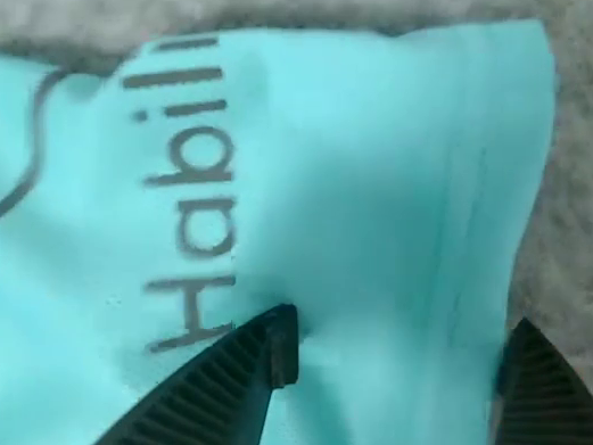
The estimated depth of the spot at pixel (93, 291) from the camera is 11.9 centimetres.
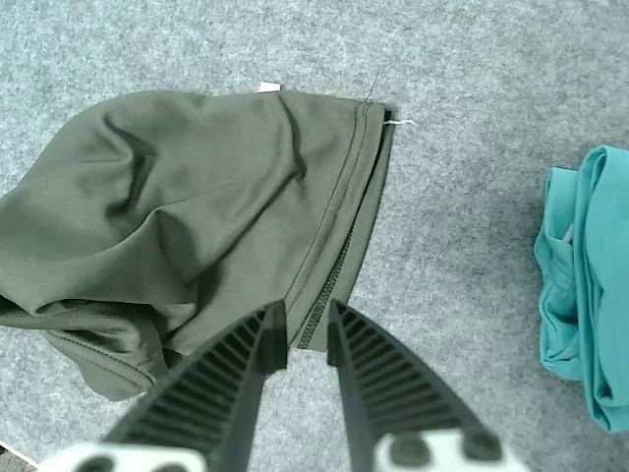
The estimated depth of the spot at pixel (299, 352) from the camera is 28.0 centimetres.
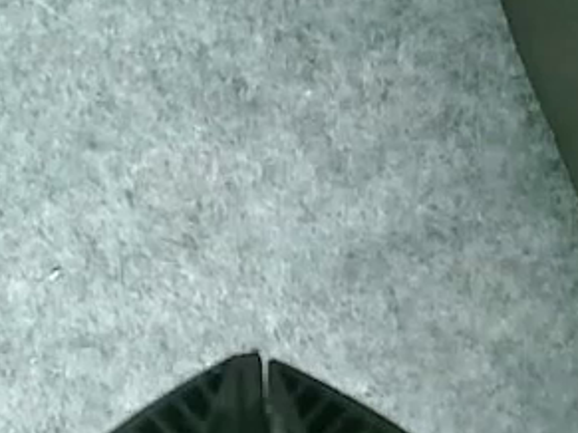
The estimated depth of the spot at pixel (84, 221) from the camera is 22.2 centimetres.
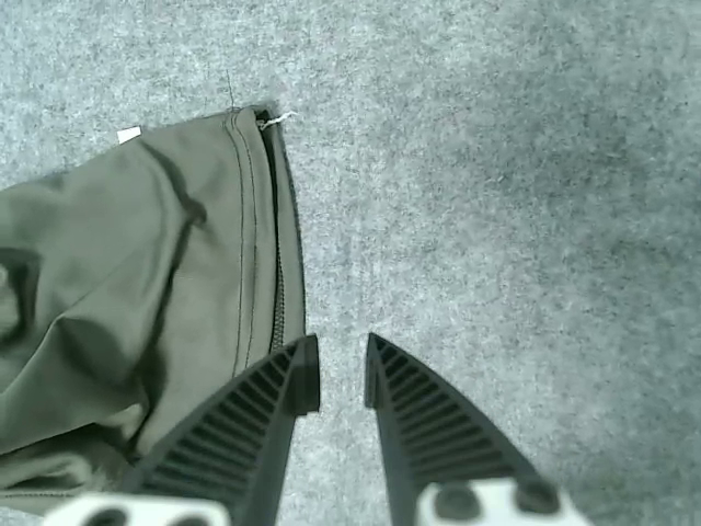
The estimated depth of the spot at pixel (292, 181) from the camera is 26.4 centimetres.
